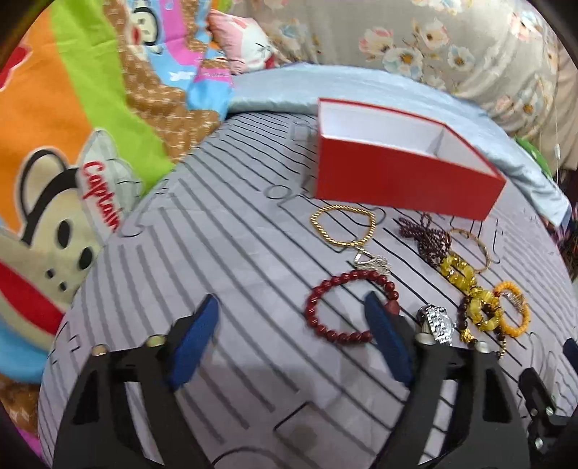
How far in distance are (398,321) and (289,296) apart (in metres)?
0.093

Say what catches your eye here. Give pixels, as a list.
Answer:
- dark red bead bracelet [346,307]

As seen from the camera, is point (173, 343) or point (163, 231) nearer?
point (173, 343)

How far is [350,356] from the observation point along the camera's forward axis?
0.413ft

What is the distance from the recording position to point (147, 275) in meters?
0.170

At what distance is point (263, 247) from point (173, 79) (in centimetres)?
41.9

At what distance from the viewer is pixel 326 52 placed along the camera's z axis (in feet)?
2.828

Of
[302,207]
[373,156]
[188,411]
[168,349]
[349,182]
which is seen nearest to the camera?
[168,349]

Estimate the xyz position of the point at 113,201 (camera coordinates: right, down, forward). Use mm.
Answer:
(-193, -37, 186)

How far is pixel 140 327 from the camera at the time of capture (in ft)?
0.433

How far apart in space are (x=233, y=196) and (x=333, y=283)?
0.163 m

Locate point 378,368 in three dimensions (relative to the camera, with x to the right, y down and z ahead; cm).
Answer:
(5.8, 8.8, 11.8)

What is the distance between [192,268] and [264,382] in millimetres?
113

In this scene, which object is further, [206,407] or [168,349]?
[206,407]

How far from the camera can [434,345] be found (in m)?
0.064

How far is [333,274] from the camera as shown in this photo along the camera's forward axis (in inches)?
6.97

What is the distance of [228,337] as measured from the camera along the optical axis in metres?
0.136

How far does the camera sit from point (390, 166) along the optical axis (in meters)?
0.185
